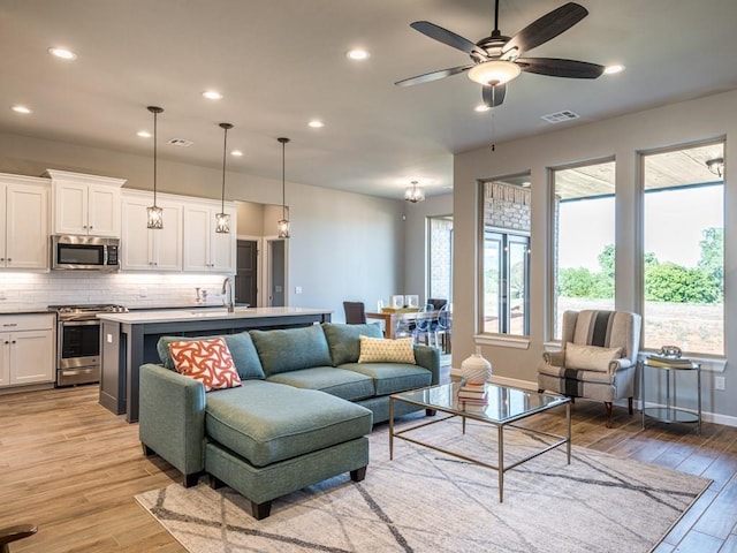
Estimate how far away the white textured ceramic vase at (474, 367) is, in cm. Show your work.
Edge pixels: (477, 347), (477, 384)
Actual size: about 27.2 cm
Apparent size = 384 - 347 = 37 px
Focal length: about 480 px
Depth = focal length * actual size / apparent size = 480 * 27.2 / 37 = 352.9 cm
